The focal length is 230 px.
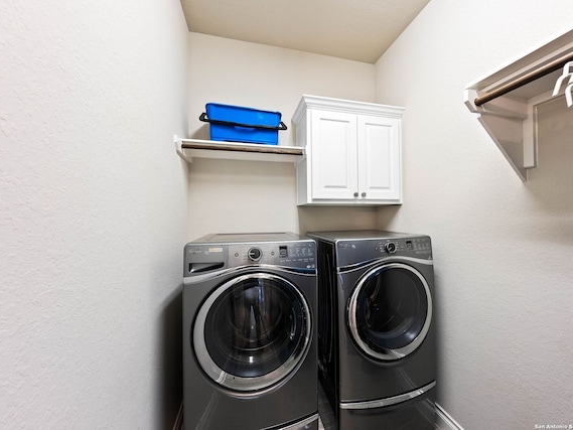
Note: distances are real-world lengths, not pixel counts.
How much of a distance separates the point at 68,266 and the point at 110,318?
261mm

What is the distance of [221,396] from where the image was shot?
1147mm

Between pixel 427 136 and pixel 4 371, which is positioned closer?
pixel 4 371

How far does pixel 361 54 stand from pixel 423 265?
200 cm

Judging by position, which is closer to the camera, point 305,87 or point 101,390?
point 101,390

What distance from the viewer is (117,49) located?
79 centimetres

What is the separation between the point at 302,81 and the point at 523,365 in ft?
8.06

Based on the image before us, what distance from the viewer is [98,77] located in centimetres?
68

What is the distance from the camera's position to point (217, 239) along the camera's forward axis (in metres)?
1.44

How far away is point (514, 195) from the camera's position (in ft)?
3.45

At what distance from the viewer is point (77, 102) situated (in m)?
0.61

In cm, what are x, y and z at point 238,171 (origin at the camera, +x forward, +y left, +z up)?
(199, 41, 38)

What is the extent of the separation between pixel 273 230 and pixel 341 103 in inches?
46.7

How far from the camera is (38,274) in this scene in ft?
1.64

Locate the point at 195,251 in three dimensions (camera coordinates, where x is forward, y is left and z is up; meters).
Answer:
(1.15, 0.44, -0.18)

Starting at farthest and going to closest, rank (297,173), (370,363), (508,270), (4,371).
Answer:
(297,173)
(370,363)
(508,270)
(4,371)

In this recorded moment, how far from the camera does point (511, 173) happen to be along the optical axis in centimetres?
106

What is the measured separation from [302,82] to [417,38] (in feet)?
3.15

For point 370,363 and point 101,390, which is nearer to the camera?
point 101,390

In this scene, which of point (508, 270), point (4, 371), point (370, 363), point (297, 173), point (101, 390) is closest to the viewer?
point (4, 371)

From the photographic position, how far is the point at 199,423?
1.14 metres

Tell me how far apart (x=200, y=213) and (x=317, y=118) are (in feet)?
4.00

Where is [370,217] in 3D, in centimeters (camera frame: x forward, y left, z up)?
(224, -86, -2)
